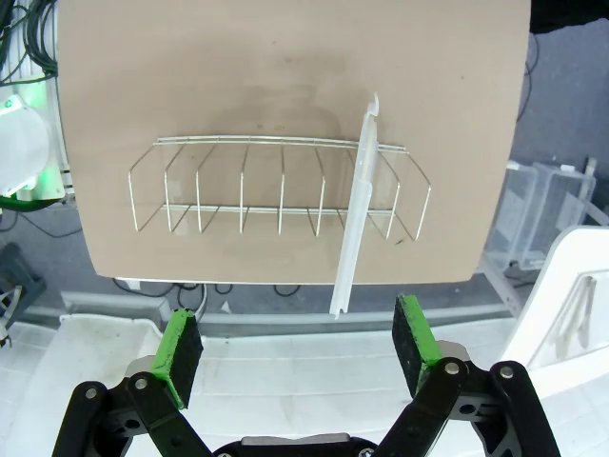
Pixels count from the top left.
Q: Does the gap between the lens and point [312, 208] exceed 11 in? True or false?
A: True.
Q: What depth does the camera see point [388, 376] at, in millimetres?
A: 1471
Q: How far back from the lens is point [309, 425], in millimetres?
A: 1245
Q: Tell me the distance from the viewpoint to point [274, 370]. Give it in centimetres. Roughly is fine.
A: 149
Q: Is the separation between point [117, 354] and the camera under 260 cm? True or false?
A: True.
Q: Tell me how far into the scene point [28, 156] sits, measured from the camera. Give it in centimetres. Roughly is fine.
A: 44
